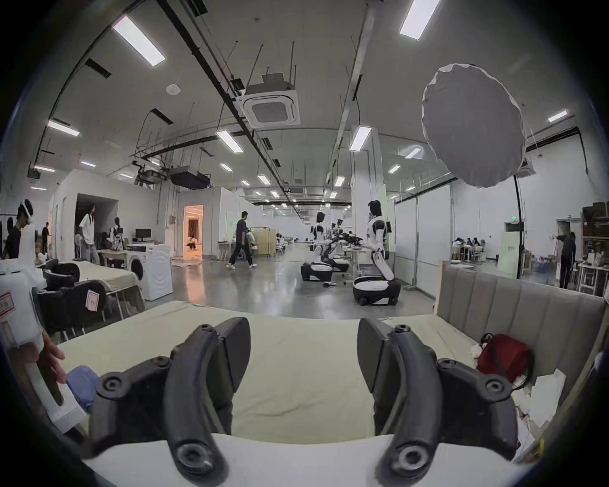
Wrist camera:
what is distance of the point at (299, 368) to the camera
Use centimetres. 59
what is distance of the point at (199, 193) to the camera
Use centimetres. 677
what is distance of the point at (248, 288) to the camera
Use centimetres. 331
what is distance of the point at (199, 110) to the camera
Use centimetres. 421
